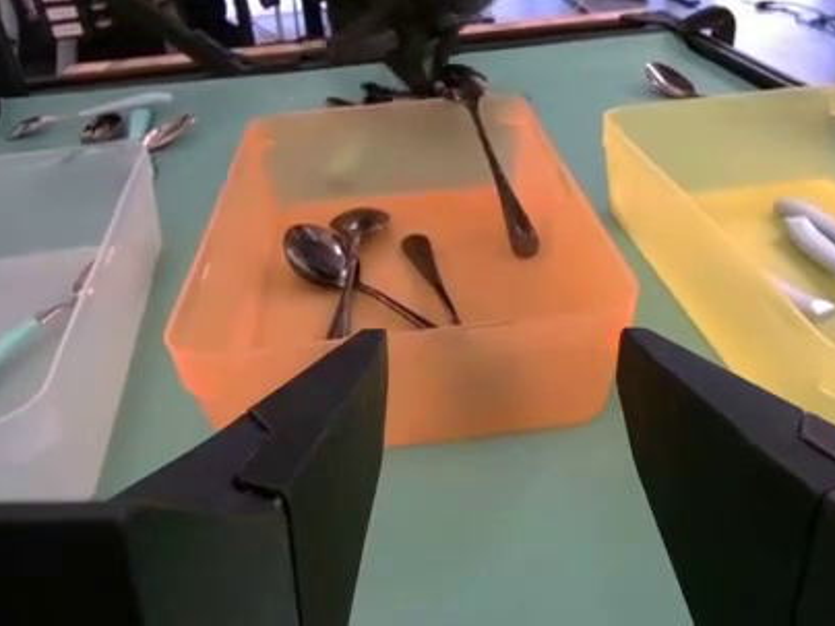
Would a 70 centimetres advance of the TCP along its approach vector fall short of the dark spoon @ column 497, row 160? Answer yes or no.

No

